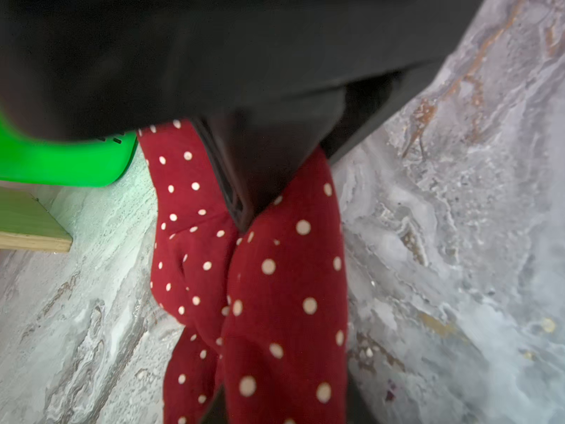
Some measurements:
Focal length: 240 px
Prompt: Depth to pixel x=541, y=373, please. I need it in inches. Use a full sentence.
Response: The depth of pixel x=541, y=373 is 2.8 in.

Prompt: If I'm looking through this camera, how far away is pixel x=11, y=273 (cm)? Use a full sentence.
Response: In camera coordinates, pixel x=11, y=273 has a depth of 32.6 cm.

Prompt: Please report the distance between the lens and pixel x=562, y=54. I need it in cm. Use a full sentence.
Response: The z-distance from the camera to pixel x=562, y=54 is 8.4 cm.

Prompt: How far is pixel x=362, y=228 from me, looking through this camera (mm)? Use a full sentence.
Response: The distance from the camera to pixel x=362, y=228 is 108 mm.

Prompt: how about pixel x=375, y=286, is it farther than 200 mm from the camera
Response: no

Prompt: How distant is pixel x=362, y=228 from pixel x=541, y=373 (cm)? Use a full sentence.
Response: Pixel x=541, y=373 and pixel x=362, y=228 sit about 6.9 cm from each other.

